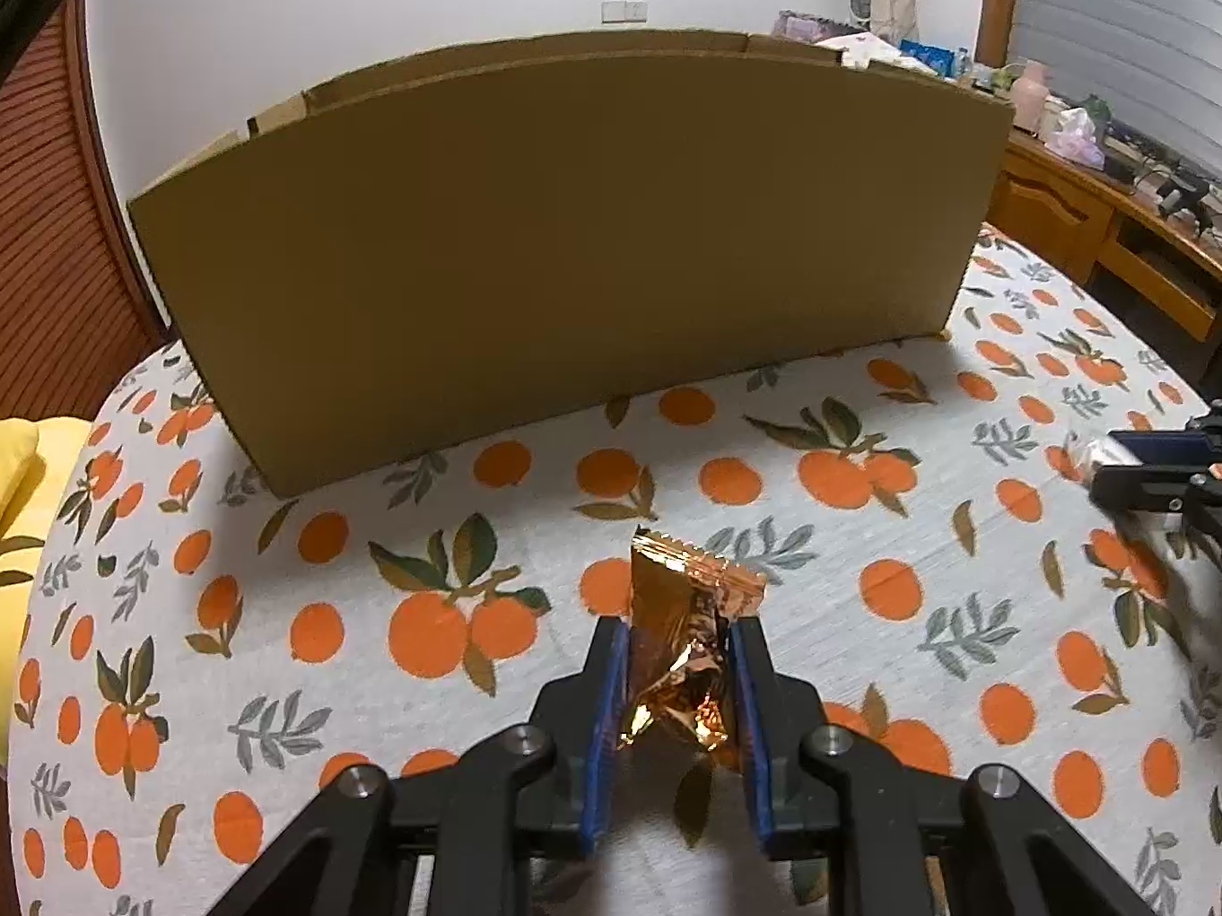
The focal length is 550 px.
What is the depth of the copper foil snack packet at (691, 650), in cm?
12.3
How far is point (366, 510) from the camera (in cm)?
16.1
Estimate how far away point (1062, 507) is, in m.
0.176
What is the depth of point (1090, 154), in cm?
91.7
